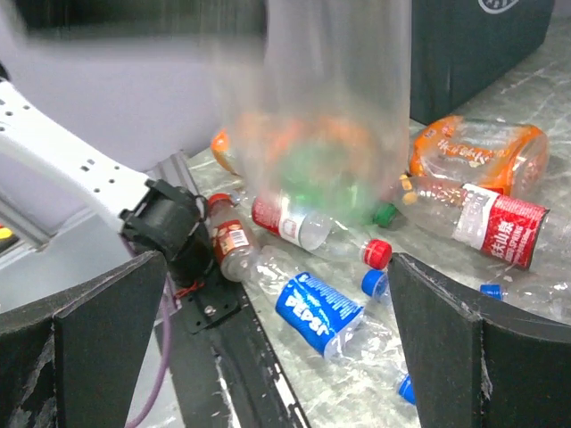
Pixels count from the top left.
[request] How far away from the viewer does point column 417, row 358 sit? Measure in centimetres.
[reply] Point column 417, row 358 is at a depth of 11.6 centimetres.
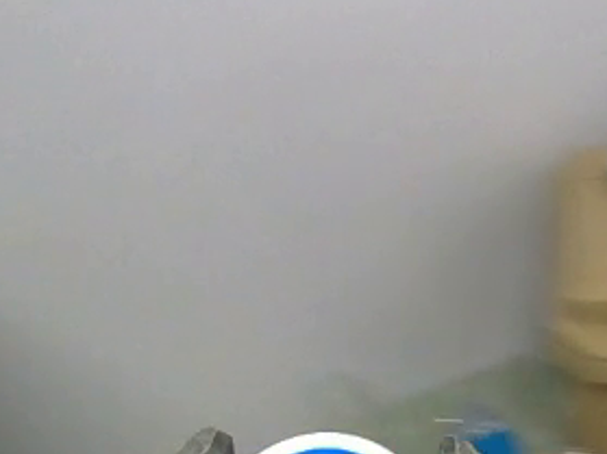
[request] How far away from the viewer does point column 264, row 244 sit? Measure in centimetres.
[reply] Point column 264, row 244 is at a depth of 75.1 centimetres.
